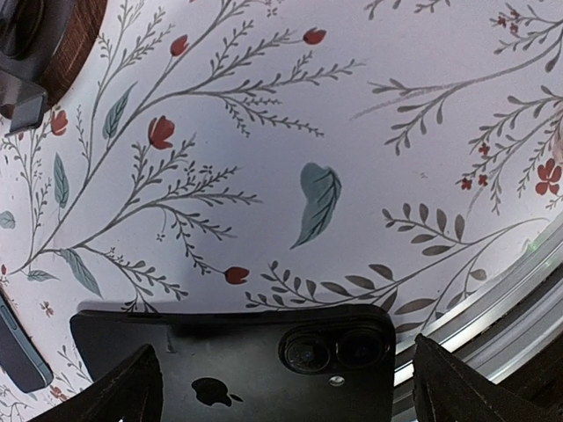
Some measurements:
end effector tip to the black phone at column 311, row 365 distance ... 1.1 centimetres
